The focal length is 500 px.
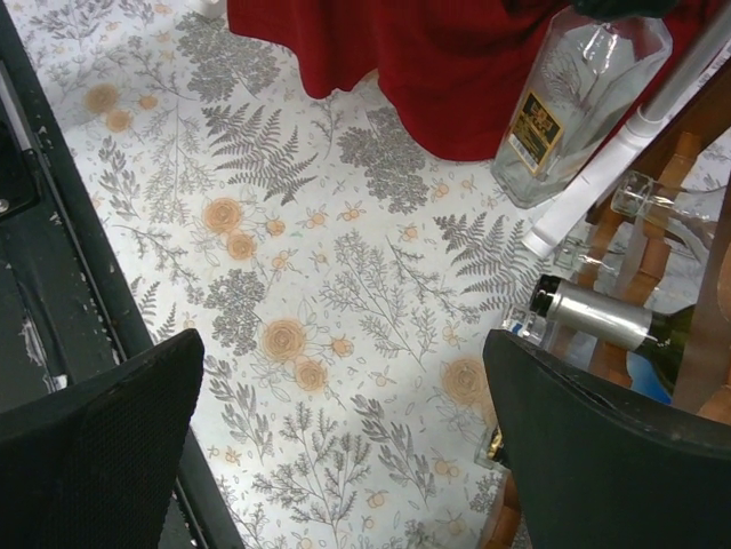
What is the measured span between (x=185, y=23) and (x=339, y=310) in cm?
40.8

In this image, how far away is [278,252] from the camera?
0.490 m

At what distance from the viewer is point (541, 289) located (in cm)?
32.1

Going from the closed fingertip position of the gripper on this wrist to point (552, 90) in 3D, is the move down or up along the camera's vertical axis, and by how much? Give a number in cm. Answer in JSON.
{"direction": "up", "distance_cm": 15.7}

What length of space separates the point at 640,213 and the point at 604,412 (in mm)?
312

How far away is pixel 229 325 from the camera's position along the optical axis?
46.4 centimetres

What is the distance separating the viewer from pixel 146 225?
1.637 ft

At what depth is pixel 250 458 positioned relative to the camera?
424 mm

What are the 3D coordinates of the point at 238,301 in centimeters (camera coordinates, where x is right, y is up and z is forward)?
(-12.3, -2.6, 47.3)

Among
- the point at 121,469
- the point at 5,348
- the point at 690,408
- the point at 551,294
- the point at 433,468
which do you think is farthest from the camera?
the point at 5,348

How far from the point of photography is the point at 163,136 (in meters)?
0.536

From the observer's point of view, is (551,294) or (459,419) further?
(459,419)

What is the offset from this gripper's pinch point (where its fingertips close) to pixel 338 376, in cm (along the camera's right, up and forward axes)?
(-1.9, -7.3, 30.0)

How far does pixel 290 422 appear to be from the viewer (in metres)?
0.435

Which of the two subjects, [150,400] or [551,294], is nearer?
[150,400]

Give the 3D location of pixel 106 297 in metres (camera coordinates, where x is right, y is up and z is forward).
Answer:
(-0.255, -0.023, 0.475)

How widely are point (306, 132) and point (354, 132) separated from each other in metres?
0.052

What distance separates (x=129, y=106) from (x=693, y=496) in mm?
616

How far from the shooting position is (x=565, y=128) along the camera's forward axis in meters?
0.384

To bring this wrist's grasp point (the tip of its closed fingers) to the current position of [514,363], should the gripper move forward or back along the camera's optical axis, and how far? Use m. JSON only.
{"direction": "back", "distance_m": 0.023}

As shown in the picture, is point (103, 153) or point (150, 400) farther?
point (103, 153)

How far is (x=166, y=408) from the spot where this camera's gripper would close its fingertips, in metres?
0.054

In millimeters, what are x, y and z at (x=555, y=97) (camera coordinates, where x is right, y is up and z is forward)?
(142, 132, 375)

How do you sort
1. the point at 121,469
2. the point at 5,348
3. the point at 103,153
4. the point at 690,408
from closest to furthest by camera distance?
the point at 121,469
the point at 690,408
the point at 5,348
the point at 103,153

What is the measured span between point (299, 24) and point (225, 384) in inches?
12.31

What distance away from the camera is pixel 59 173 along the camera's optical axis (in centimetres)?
52.3

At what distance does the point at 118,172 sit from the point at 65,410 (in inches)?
19.91
